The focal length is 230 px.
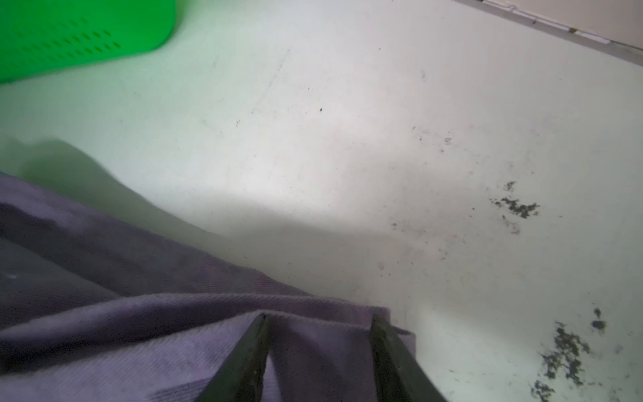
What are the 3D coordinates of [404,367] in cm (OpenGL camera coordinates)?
(2.5, -4.7, -6.6)

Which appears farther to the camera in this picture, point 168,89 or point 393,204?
point 168,89

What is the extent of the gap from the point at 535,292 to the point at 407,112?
144 millimetres

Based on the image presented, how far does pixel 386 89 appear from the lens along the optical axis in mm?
180

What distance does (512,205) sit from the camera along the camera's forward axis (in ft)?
0.522

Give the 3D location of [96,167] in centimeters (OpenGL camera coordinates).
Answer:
(-17.5, 2.2, -17.6)

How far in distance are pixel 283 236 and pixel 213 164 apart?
7.5 cm

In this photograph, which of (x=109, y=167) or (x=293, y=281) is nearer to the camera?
(x=293, y=281)

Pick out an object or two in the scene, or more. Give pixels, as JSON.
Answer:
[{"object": "folded purple-grey cloth trousers", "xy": [156, 313]}]

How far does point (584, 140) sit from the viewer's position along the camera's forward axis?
0.544ft

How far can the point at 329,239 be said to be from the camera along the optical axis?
0.159m

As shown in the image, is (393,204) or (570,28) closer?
(393,204)

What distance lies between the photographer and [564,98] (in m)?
0.173

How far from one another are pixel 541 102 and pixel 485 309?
0.499 feet

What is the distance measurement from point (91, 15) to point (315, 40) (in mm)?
152

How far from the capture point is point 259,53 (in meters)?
0.190

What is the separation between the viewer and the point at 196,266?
0.499ft

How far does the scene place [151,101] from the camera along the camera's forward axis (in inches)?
7.29
